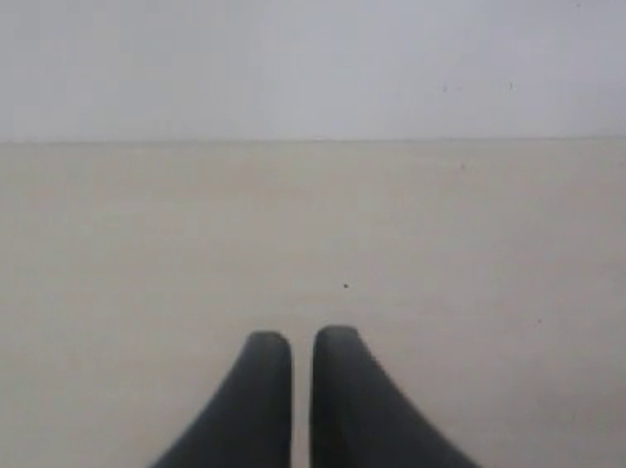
At what distance from the camera does the point at (113,359) appear, in meters?
0.434
Report the depth value at the point at (623,399). [meters]
0.420
Going by depth from the camera, is the point at (489,329) the nearer one relative to the point at (345,38)? (yes/no)
yes
For this photo, is the point at (527,361) or the point at (115,128) closer to the camera?
point at (527,361)
Would the point at (149,237) be more than 0.8 meters from the camera in this shot? (yes/no)
no
How far do you reckon the point at (527,361) is from the point at (149,237), in meters?
0.255
